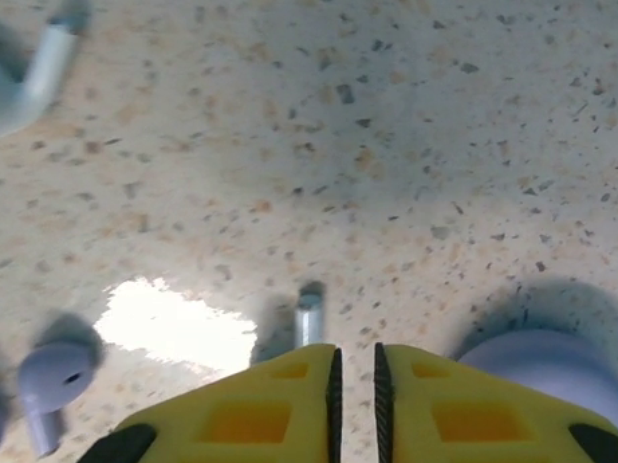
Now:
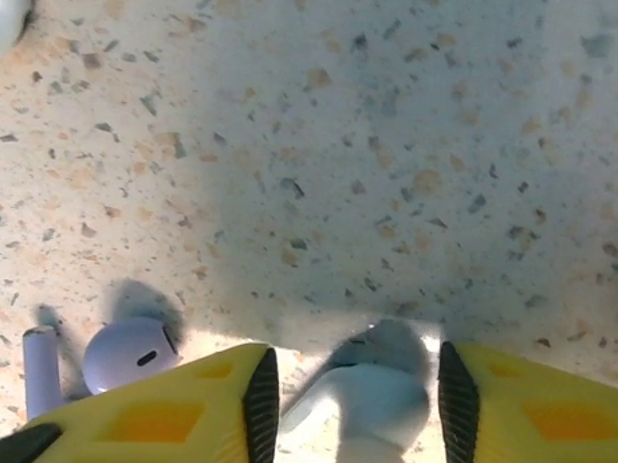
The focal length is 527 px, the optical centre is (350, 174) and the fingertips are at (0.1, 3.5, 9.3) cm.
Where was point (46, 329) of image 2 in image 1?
out of view
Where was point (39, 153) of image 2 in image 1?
[19, 201]
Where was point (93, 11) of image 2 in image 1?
[105, 114]
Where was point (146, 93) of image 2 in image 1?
[130, 181]
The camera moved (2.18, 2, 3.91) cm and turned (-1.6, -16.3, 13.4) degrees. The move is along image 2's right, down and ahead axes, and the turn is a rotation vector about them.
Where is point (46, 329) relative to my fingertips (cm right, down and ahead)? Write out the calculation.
In image 1: out of view, so can't triangulate
Depth: about 10.7 cm
Right of the camera = (x - centre x) * depth / focal length = (46 - 350) * 10.7 / 527 = -6.2 cm
Down from the camera = (y - centre y) * depth / focal length = (329 - 174) * 10.7 / 527 = 3.1 cm
From the fingertips = (right, down, depth) - fingertips = (-6.2, 3.1, 10.7) - (0.1, 3.5, 9.3) = (-6.3, -0.4, 1.4) cm
Between the fingers? no
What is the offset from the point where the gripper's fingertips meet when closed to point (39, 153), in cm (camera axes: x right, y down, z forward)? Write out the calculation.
In image 1: (19, 201)
Lens distortion: small
Corrected for the turn = (19, 201) rotated by (1.6, 16.3, -13.4) degrees = (211, 235)
Disparity in x = 211 - 39 = 172 px
Pixels from centre = 211 - 350 = -139 px
Depth = (focal length * move right - pixels from centre * move ahead) / disparity = (527 * 2.18 - (-139) * 3.91) / 172 = (1148.86 - (-543.49)) / 172 = 1692.35 / 172 = 9.8 cm
Right of the camera = (x - centre x) * depth / focal length = (39 - 350) * 9.8 / 527 = -5.8 cm
Down from the camera = (y - centre y) * depth / focal length = (153 - 174) * 9.8 / 527 = -0.4 cm
From the fingertips = (right, down, depth) - fingertips = (-5.8, -0.4, 9.8) - (0.1, 3.5, 9.3) = (-5.9, -3.9, 0.5) cm
Between the fingers? no
